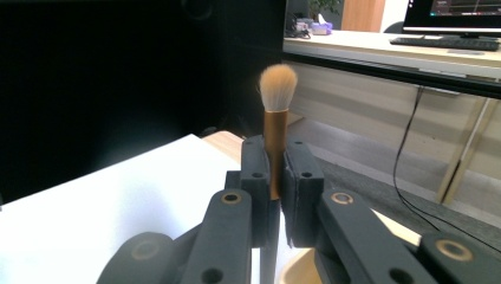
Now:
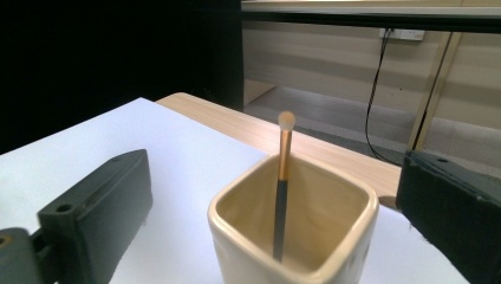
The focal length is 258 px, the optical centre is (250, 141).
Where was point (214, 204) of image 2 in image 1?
[277, 275]
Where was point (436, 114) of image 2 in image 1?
[470, 167]
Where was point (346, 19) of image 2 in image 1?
[383, 72]
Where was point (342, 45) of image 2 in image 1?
[376, 89]
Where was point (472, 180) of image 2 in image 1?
on the gripper
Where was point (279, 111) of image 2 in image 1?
[306, 141]
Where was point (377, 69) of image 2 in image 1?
[411, 116]
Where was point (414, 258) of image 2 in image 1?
out of view
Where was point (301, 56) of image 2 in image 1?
[335, 94]
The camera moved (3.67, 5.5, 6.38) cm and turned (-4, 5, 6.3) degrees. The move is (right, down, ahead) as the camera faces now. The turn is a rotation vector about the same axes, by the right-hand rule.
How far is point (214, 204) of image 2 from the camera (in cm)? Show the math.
Match in image 1: (277, 275)
Lens distortion: small
Corrected for the turn = (277, 275) rotated by (4, -5, -6.3) degrees = (267, 250)
Parallax in x = 267 - 214 = 53 px
Pixels from centre = 267 - 250 = 17 px
Depth = (focal length × move right - pixels from centre × move ahead) / parallax = (258 × 3.67 - 17 × 6.38) / 53 = (946.86 - 108.46) / 53 = 838.4 / 53 = 15.8 cm
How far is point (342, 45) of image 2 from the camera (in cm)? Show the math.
Match in image 1: (376, 89)
Lens distortion: small
Corrected for the turn = (376, 89) rotated by (4, -5, -6.3) degrees = (344, 60)
Parallax in y = 60 - 45 = 15 px
Pixels from centre = 60 - 141 = -81 px
Depth = (focal length × move down - pixels from centre × move ahead) / parallax = (258 × 5.5 - (-81) × 6.38) / 15 = (1419 - (-516.78)) / 15 = 1935.78 / 15 = 129.1 cm
